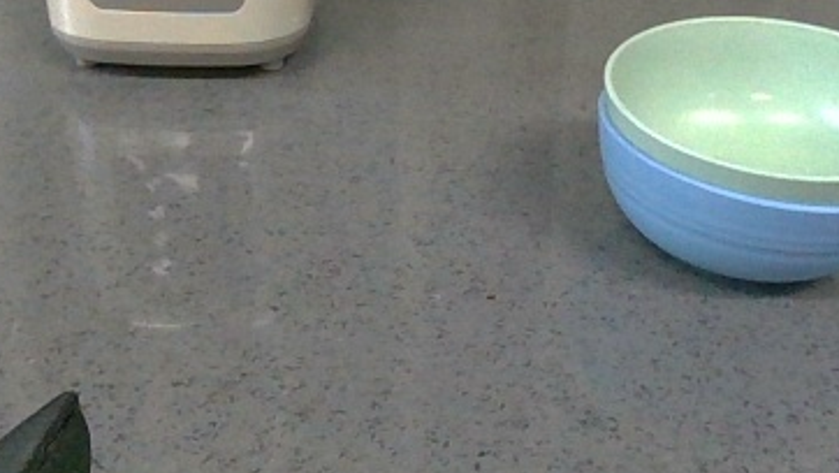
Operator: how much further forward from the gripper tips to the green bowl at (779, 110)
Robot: 316 mm.
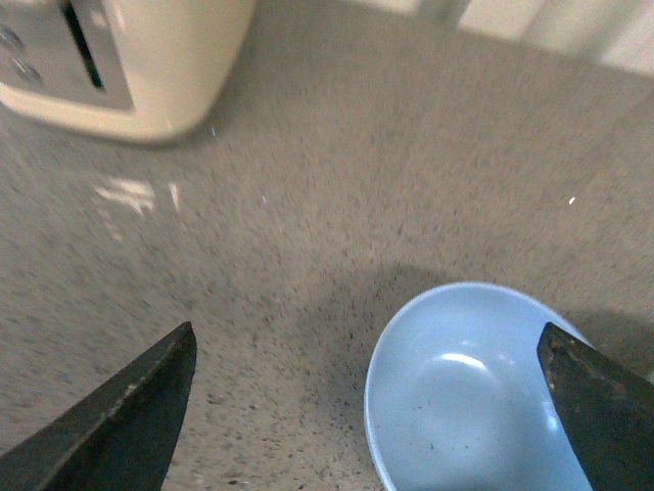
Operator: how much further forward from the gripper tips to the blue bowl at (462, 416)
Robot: 74 mm.
